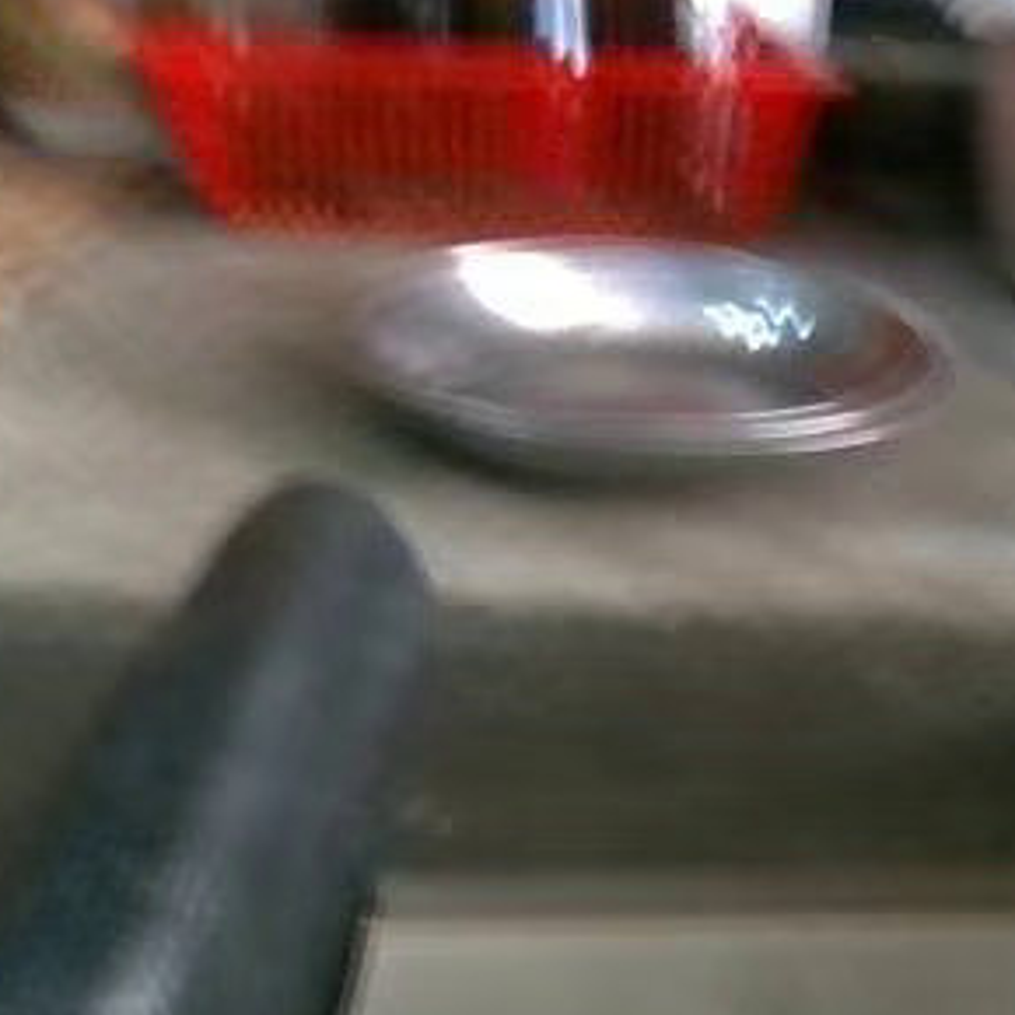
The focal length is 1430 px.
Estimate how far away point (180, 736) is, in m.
0.068
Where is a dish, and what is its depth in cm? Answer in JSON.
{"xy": [645, 351], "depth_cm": 49.6}
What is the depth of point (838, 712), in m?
0.346
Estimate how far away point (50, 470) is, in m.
0.387
